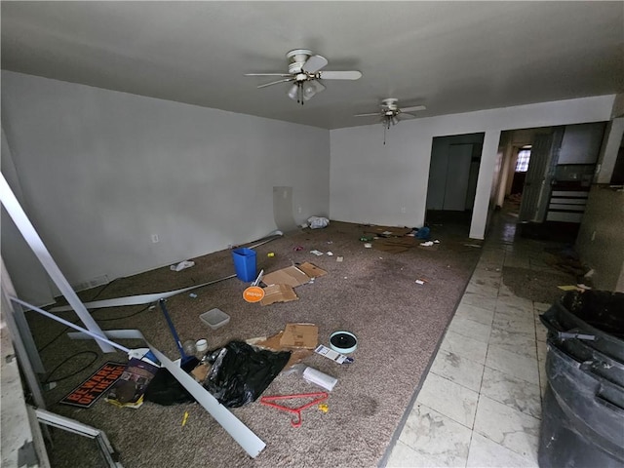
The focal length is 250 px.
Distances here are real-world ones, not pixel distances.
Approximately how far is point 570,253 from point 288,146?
5.00 m

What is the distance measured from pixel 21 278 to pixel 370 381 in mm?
3388

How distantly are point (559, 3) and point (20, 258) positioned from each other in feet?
15.2

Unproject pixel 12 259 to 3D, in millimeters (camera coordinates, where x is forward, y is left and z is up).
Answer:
(2381, 2872, -248)

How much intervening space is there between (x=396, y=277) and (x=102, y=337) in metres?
2.90

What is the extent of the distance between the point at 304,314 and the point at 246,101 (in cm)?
288

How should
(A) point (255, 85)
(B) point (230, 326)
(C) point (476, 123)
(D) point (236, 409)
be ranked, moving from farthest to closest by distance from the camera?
(C) point (476, 123)
(A) point (255, 85)
(B) point (230, 326)
(D) point (236, 409)

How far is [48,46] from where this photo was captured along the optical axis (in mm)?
1803

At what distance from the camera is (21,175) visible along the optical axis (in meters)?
2.39

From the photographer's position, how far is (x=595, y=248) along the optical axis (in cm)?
308

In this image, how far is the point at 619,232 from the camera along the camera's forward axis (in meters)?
2.52

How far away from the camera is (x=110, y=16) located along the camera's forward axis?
4.77ft

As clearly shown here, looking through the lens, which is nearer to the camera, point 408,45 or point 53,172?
point 408,45

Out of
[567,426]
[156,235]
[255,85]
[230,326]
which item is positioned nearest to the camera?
[567,426]

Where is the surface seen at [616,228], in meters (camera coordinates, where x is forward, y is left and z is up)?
(2.60, -3.19, 0.06)

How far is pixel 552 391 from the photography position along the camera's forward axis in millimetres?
1062

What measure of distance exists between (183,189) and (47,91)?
61.3 inches

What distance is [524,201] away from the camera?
5957 mm

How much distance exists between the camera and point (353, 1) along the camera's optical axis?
4.46 ft

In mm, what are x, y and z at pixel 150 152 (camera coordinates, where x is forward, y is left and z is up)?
(3176, 2062, 1040)

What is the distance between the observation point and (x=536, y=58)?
7.05 feet

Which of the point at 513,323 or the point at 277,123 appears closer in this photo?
the point at 513,323

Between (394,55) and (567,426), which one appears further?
(394,55)
